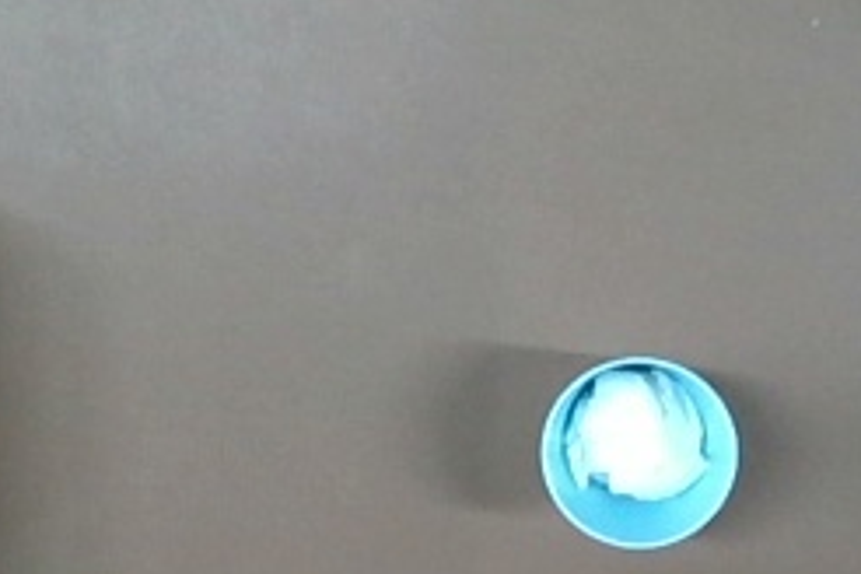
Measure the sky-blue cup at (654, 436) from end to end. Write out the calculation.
Actual size ≈ 8.3 cm
Edges: (570, 521), (706, 385)
Size in pixels = √((706 - 570)² + (521 - 385)²) = 192 px
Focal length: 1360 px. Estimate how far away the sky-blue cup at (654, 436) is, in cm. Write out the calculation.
Depth = focal length · actual size / size in pixels = 1360 · 8.3 / 192 = 58.8 cm
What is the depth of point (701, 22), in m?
0.595
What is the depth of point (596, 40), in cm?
60.1
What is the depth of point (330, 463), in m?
0.640
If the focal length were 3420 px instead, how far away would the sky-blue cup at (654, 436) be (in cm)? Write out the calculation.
Depth = focal length · actual size / size in pixels = 3420 · 8.3 / 192 = 147.8 cm
